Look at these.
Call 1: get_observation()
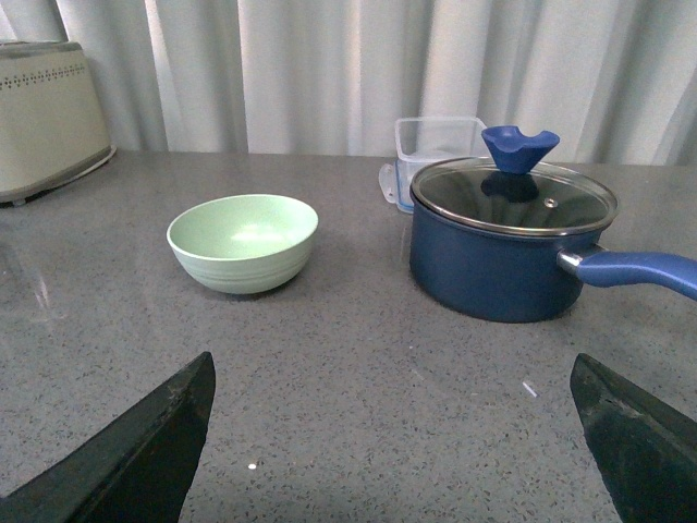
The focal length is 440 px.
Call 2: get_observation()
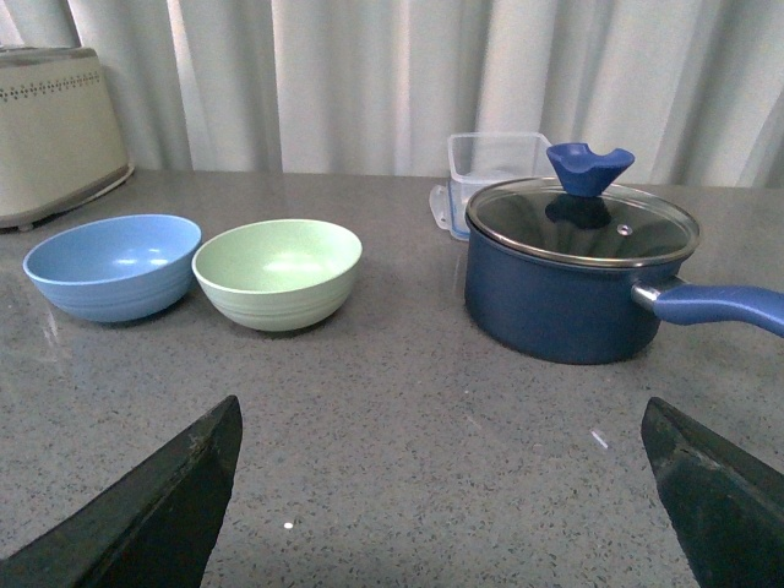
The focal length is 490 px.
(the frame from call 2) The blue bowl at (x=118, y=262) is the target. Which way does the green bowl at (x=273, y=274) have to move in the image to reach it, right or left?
left
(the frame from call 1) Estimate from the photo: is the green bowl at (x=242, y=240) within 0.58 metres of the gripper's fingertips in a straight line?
Yes
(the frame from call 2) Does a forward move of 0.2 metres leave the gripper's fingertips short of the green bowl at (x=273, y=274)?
Yes
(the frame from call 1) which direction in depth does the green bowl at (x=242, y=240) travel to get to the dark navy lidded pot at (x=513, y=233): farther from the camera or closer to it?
closer
